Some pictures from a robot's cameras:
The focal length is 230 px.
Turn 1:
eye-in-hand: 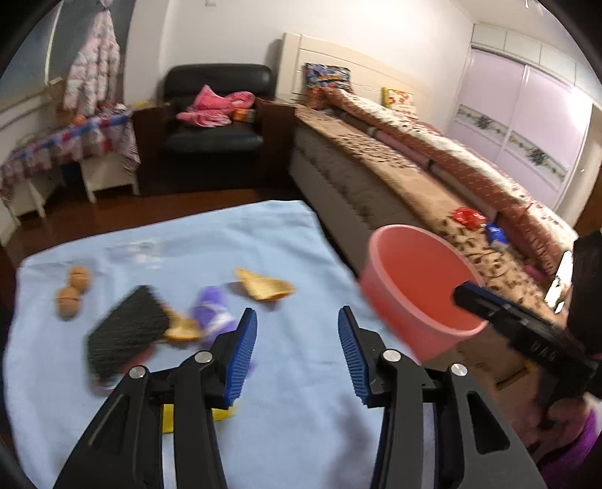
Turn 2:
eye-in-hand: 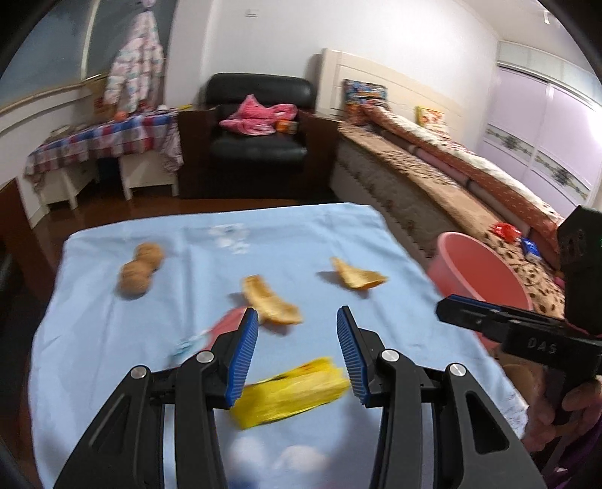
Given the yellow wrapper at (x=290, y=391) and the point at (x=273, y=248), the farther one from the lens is the point at (x=273, y=248).
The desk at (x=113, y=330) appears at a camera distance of 17 centimeters.
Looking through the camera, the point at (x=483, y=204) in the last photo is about 63 centimeters away.
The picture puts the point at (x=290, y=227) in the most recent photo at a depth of 33 centimeters.
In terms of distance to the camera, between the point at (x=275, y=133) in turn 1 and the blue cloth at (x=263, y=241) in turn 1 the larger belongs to the point at (x=275, y=133) in turn 1.
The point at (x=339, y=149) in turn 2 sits 127 centimeters from the camera.
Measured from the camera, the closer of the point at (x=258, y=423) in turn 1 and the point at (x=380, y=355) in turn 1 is the point at (x=380, y=355) in turn 1.
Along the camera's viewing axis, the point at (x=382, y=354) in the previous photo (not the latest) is 8 centimeters out.
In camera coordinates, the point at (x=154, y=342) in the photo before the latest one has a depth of 16 centimeters.
